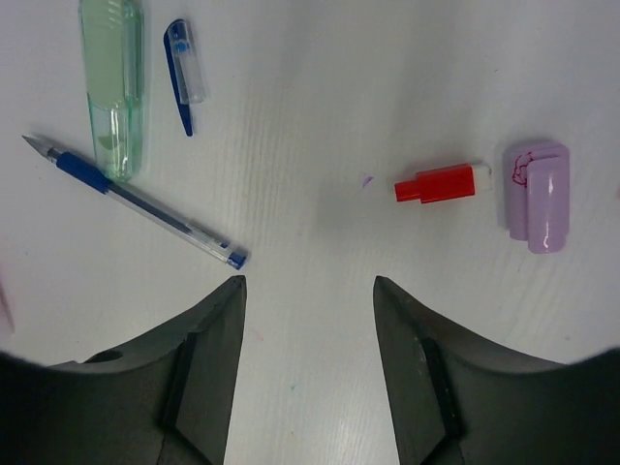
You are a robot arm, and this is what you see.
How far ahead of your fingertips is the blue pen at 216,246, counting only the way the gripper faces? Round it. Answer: Approximately 5 centimeters.
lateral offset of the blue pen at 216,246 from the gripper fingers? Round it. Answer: 5 centimeters left.
